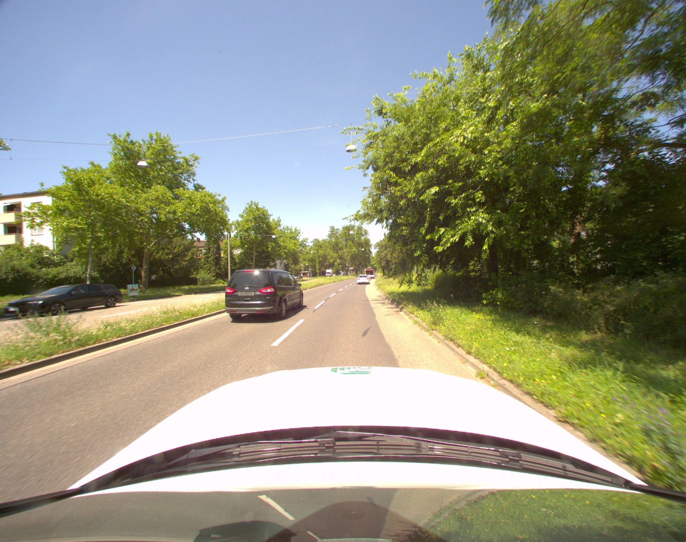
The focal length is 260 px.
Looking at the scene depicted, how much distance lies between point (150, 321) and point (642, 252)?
12856 mm

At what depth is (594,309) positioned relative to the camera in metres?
5.67

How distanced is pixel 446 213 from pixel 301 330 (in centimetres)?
559

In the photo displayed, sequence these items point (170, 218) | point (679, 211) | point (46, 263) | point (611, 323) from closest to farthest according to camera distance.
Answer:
point (611, 323)
point (679, 211)
point (170, 218)
point (46, 263)

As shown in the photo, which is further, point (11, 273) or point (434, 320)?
point (11, 273)

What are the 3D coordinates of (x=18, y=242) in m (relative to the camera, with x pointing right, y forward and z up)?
(-41.54, 32.38, 3.38)

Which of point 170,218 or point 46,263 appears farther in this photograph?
point 46,263

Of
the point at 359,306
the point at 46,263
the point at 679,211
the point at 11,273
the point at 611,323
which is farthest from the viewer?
the point at 46,263

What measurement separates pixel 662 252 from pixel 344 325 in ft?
26.2

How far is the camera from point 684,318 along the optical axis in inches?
159

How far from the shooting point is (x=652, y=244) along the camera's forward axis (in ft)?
21.9

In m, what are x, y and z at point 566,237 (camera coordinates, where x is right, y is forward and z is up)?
(8.78, 10.30, 1.26)

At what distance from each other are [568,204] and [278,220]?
51782 mm

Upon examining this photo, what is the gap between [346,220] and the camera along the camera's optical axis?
12.6m

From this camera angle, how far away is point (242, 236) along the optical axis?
4271 centimetres

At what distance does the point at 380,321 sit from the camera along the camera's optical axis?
8316mm

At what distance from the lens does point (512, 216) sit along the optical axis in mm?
7175

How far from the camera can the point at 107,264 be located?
31242mm

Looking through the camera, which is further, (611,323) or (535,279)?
(535,279)

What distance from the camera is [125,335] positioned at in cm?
608

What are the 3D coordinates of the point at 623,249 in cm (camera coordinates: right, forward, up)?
(707, 658, 51)

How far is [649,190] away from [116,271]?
1802 inches

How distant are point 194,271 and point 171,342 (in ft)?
146
